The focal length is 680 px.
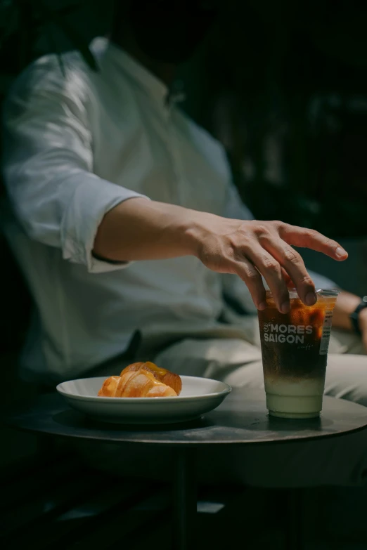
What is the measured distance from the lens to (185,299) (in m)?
1.60

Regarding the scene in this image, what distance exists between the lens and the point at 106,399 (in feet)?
2.75

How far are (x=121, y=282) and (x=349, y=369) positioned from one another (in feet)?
1.80

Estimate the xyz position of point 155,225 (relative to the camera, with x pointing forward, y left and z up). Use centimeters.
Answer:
(110, 5, 8)

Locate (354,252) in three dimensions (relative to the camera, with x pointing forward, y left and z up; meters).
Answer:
(2.14, -0.54, 0.07)

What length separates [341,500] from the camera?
1548 millimetres

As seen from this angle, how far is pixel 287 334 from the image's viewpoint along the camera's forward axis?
884 millimetres

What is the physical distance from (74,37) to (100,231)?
1.53ft

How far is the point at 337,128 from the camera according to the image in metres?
3.62

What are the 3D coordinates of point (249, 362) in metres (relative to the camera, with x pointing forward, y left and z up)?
(1.39, -0.14, -0.18)

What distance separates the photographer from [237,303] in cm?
192

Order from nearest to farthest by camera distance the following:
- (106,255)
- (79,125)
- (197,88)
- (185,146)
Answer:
(106,255) → (79,125) → (185,146) → (197,88)

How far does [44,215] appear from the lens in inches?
50.3

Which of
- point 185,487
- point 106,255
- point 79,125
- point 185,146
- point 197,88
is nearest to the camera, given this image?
point 185,487

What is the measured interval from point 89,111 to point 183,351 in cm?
58

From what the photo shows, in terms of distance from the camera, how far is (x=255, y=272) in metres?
0.90

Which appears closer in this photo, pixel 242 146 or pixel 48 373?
pixel 48 373

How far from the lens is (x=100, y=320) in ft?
5.03

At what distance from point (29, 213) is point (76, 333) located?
13.0 inches

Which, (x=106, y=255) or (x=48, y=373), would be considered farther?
(x=48, y=373)

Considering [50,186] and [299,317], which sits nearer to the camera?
[299,317]

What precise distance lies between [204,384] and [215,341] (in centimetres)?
46

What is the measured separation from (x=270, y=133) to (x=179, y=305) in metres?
2.02
